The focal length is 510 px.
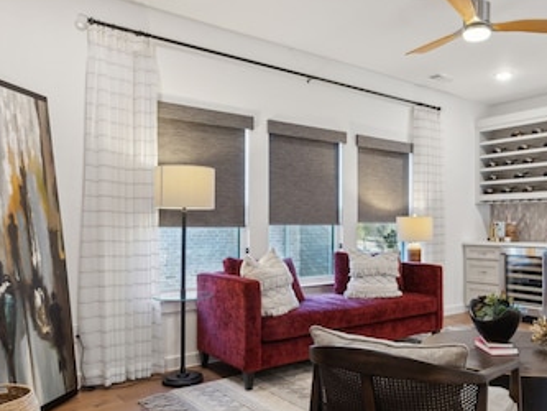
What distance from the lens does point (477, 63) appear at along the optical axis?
490 cm

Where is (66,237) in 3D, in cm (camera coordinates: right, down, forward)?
(-137, 22, 371)

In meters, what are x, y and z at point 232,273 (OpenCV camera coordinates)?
(-0.29, 0.52, 3.96)

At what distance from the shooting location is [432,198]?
5.71 meters

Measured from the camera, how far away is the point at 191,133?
168 inches

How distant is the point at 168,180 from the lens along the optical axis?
363 cm

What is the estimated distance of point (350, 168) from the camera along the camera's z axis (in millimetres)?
5192

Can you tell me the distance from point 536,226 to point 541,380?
4312 millimetres

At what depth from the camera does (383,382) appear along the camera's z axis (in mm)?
1541

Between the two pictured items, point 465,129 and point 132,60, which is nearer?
point 132,60

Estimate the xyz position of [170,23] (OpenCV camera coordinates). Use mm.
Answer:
(-777, -1410, 4191)

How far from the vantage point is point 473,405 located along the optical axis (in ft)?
4.79

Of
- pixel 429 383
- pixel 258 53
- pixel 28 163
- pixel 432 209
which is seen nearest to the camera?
pixel 429 383

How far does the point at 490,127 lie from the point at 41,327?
209 inches

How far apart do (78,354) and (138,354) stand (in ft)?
1.29

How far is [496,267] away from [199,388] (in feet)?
12.4

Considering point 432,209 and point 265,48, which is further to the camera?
point 432,209

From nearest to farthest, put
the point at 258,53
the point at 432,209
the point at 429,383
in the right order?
the point at 429,383 < the point at 258,53 < the point at 432,209

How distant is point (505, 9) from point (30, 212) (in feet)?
11.4

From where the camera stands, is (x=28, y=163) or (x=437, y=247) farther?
(x=437, y=247)

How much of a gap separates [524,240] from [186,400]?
4698mm

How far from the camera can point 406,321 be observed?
169 inches

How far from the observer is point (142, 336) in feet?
12.8
